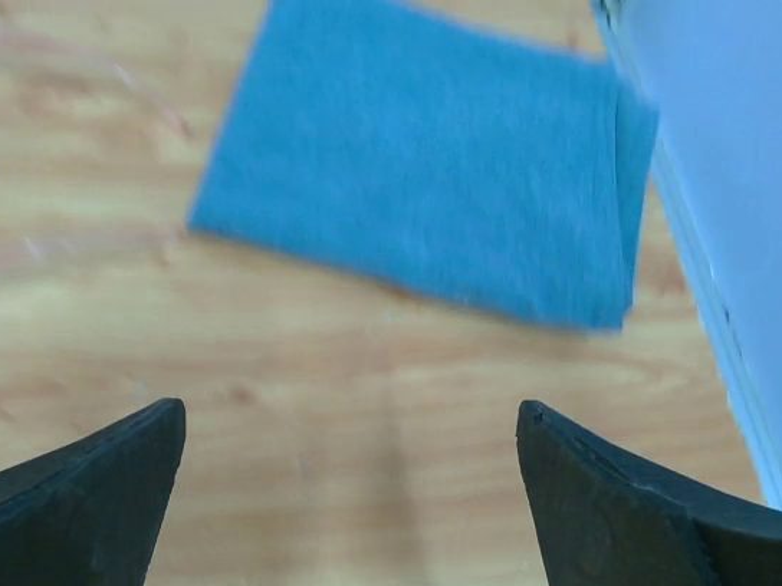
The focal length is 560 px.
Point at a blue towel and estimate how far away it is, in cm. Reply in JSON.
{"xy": [442, 158], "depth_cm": 31.6}
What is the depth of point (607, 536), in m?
0.093
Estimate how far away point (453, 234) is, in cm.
29.6
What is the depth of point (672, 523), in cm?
7.4
